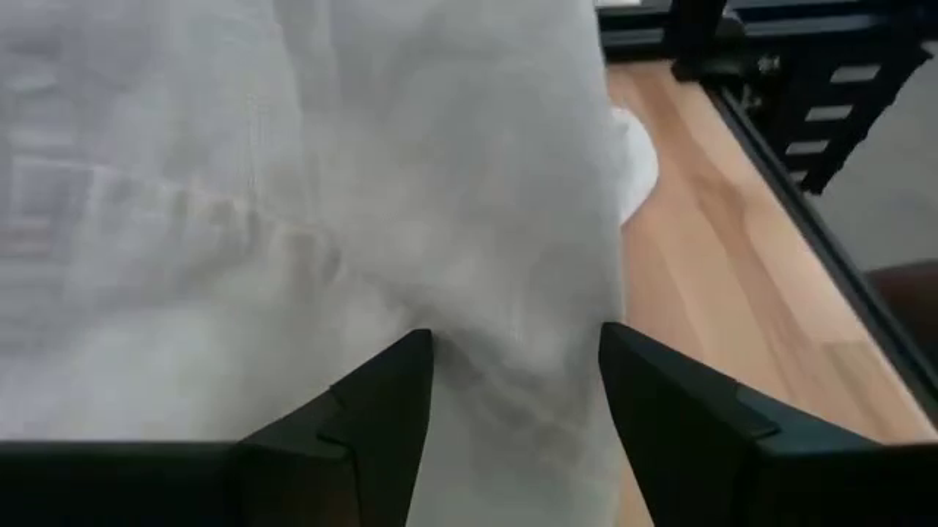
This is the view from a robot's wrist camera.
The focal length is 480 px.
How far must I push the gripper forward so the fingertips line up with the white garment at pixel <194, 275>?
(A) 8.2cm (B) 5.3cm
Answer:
A
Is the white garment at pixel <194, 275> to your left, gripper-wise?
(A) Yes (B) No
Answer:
A
